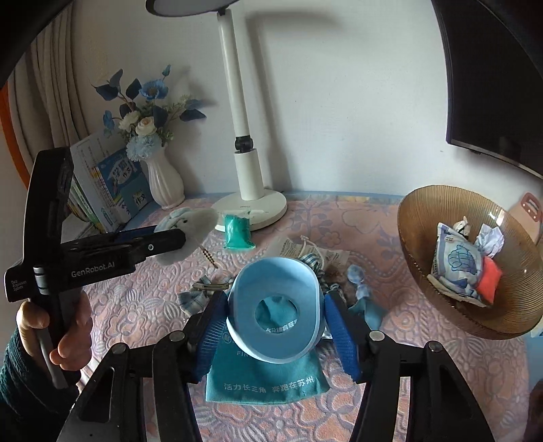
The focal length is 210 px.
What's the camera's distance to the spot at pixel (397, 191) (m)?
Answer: It's roughly 0.395 m from the lens.
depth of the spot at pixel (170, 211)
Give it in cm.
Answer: Approximately 48.6 cm.
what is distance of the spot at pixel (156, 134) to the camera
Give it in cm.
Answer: Close to 39.2 cm.
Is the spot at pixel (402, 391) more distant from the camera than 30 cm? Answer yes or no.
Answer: no
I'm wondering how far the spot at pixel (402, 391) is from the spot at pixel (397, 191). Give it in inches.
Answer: About 15.5 in, straight-line.
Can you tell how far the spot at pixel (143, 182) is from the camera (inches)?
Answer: Its depth is about 22.6 in.
